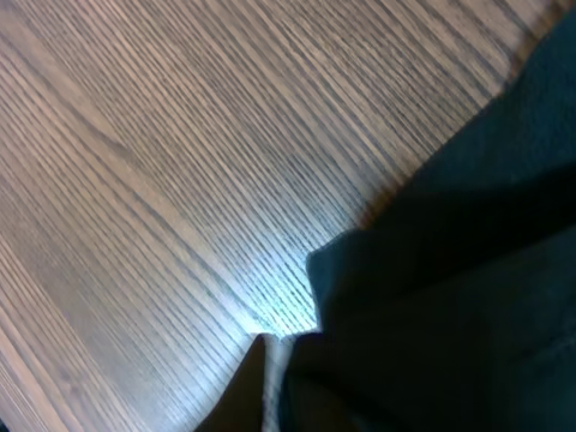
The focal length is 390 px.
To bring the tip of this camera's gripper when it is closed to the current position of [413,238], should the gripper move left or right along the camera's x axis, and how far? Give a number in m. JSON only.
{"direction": "right", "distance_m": 0.046}

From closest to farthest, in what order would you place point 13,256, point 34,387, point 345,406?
1. point 345,406
2. point 13,256
3. point 34,387

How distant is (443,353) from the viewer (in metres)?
0.14

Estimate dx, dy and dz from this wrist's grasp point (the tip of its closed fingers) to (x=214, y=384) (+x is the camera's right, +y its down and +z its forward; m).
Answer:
(-0.035, 0.052, 0.102)

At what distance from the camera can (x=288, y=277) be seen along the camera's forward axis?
0.545ft

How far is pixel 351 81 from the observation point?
5.45 inches

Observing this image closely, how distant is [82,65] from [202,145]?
0.253 ft

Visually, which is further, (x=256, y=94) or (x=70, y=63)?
(x=70, y=63)

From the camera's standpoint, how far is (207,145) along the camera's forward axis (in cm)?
16.8

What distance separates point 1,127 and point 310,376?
0.781ft

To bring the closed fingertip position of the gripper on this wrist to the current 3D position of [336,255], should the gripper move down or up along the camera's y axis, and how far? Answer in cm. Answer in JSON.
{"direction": "up", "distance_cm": 1.9}

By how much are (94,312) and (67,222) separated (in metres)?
0.05

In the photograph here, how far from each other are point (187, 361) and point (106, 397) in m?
0.08

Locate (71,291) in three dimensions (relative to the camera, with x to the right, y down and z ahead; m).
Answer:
(-0.128, 0.044, 0.227)

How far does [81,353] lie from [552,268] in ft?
0.82

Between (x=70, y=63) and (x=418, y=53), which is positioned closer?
(x=418, y=53)

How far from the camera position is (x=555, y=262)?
12.1cm

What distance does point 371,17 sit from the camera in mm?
131

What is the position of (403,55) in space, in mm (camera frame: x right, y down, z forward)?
(38, -53, 130)

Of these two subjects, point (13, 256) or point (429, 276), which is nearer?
point (429, 276)

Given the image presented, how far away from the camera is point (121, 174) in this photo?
0.627ft

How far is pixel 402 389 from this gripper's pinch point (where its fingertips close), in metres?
0.07

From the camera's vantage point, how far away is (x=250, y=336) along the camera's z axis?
0.595 feet

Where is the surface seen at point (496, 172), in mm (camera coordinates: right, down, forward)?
(65, -14, 122)

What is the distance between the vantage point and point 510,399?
134mm

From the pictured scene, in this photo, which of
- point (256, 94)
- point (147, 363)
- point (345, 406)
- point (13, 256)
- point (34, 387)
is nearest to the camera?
point (345, 406)

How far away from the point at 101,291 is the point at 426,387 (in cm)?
17.4
